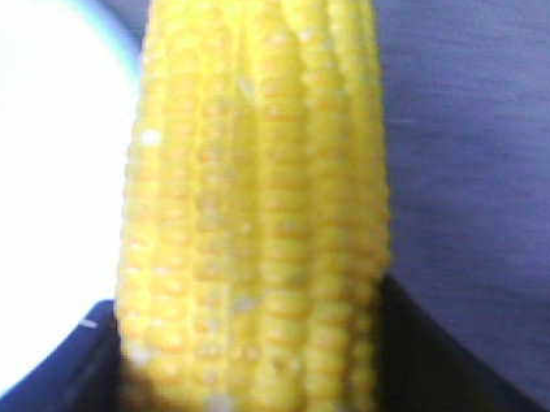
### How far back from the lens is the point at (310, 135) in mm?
It's roughly 98 mm from the lens.

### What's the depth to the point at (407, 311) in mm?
105 mm.

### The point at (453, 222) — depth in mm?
240 mm.

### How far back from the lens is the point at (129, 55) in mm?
About 224 mm.

